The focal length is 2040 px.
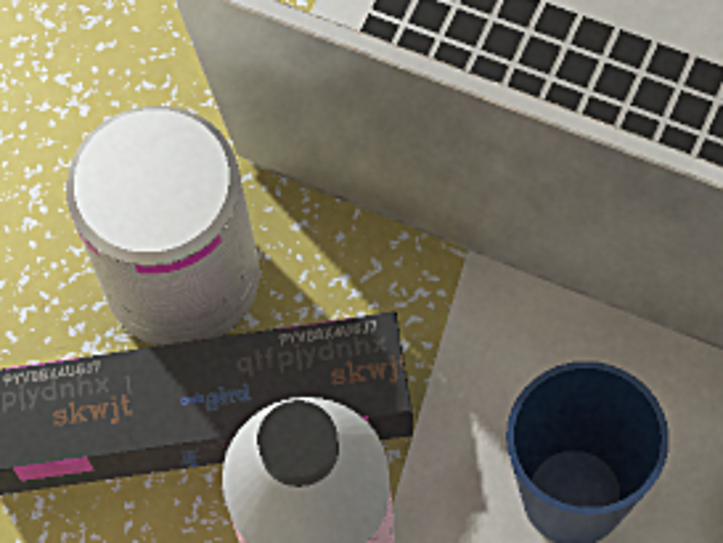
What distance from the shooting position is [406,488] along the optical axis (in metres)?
0.915

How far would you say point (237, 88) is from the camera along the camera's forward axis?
87.5 centimetres

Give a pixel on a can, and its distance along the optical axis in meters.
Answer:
(165, 223), 0.850 meters

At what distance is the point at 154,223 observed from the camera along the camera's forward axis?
850 millimetres

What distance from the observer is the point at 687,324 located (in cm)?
91.8

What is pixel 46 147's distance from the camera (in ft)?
3.242

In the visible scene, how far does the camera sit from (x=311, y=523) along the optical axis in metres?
0.778

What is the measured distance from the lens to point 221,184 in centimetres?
85.6

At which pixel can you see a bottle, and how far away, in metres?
(311, 507), 0.773 metres
